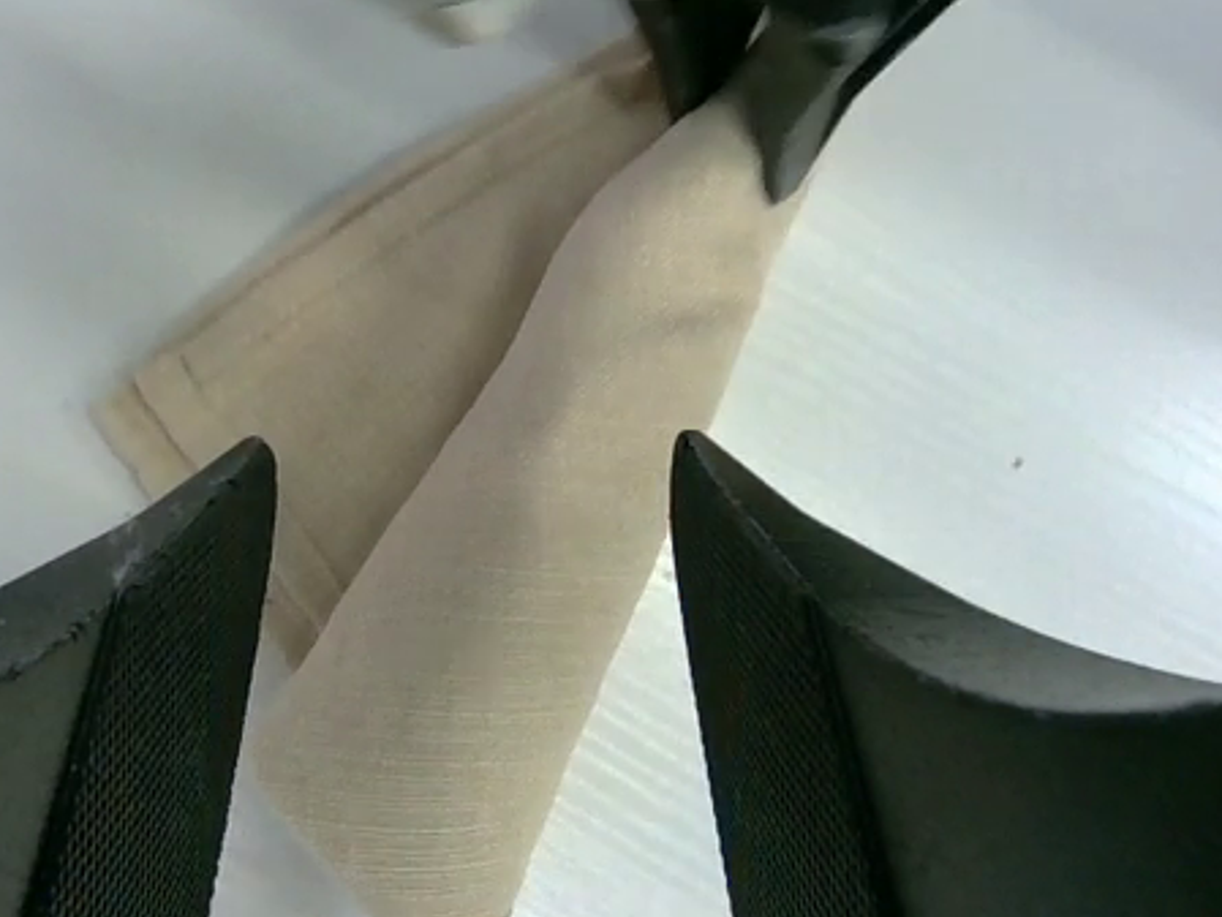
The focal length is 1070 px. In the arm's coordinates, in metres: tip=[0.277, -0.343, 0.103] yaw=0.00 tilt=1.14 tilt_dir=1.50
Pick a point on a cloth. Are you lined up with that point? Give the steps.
Cloth: at (488, 390)
Going straight down, the gripper lands at: (421, 503)
Error right in the picture ≈ 0.014 m
Error up in the picture ≈ 0.024 m
Picture right, in the arm's axes = (cos(yaw), sin(yaw)) = (cos(0.00), sin(0.00)) = (1.000, 0.000)
Picture up, in the arm's axes = (-sin(yaw), cos(yaw)) = (0.000, 1.000)
Move = error right × picture right + error up × picture up = 0.014 × (1.000, 0.000) + 0.024 × (0.000, 1.000) = (0.014, 0.024) m
New position = tip + move = (0.277, -0.343) + (0.014, 0.024) = (0.291, -0.319) m
Length of the move = √(0.014² + 0.024²) = 0.028 m
Lined up (within 0.02 m)? 0.028 ≥ 0.02, so no
